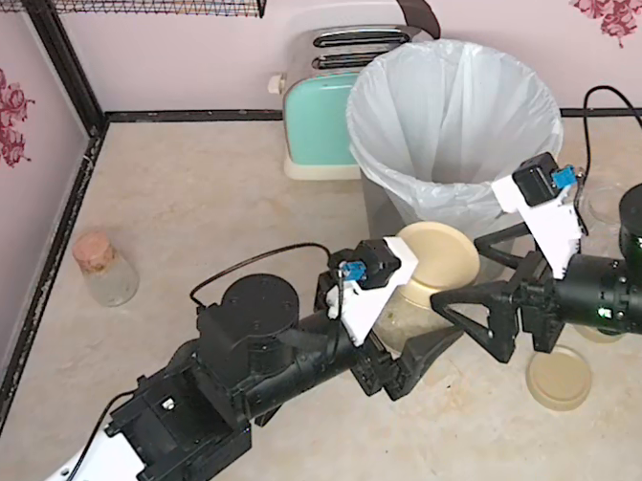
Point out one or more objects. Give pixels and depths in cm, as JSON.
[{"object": "mint green toaster", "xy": [317, 97], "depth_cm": 102.5}, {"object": "small jar pink lid", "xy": [108, 273], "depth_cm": 93.8}]
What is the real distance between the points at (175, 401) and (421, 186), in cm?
35.7
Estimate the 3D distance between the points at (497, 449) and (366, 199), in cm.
36.2
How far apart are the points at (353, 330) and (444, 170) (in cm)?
48.7
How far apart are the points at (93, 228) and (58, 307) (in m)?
0.138
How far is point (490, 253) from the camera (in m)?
0.652
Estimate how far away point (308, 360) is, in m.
0.567
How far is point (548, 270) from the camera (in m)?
0.539
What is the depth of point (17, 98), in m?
1.041
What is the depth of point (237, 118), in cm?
125.3
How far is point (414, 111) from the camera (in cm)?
97.3
